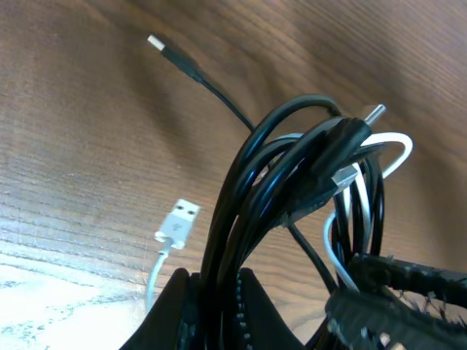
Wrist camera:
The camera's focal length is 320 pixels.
**Question:** how long the white plug seen at [175, 229] is? Report lengths in centimeters. No need to be exact.
**Answer:** around 3 cm

**Question:** Set the gripper width for the white plug seen at [175, 229]: how wide is it? Report lengths in centimeters. No need to be exact.
**Answer:** around 2 cm

**Question:** Find the distance between the white plug seen at [175, 229] and the camera. Report lengths in centimeters. No need to be exact.
**Answer:** around 25 cm

